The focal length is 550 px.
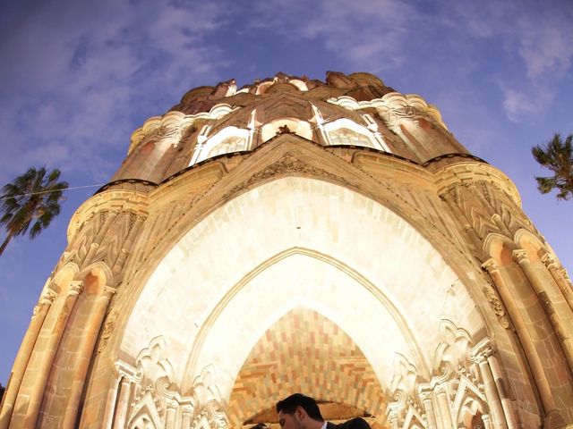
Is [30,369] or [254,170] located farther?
[254,170]

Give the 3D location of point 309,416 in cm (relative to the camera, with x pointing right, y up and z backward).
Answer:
(17, -148, -401)

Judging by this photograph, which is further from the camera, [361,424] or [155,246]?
[155,246]

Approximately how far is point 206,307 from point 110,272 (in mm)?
2493

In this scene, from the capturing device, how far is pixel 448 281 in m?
10.9

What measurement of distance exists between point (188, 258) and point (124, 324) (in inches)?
90.7

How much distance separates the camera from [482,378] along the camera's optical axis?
30.5 feet

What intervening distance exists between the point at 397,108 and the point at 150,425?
1354 centimetres

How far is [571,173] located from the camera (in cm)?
1493

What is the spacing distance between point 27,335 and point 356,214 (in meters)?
7.21

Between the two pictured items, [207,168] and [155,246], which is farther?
[207,168]

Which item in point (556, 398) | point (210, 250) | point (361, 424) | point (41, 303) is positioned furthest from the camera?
point (210, 250)

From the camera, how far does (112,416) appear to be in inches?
360

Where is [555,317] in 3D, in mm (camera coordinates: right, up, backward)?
(4363, -1677, -8883)

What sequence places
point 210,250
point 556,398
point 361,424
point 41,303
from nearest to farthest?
1. point 361,424
2. point 556,398
3. point 41,303
4. point 210,250

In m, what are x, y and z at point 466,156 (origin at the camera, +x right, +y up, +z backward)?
(4.61, 1.48, -14.00)

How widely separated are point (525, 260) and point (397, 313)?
11.1 ft

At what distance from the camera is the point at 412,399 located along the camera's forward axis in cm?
1130

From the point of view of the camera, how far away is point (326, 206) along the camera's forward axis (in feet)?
42.6

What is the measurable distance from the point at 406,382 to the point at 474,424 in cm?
215

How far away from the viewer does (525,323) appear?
9.22m

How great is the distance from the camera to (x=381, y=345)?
502 inches

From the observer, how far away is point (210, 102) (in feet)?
79.4
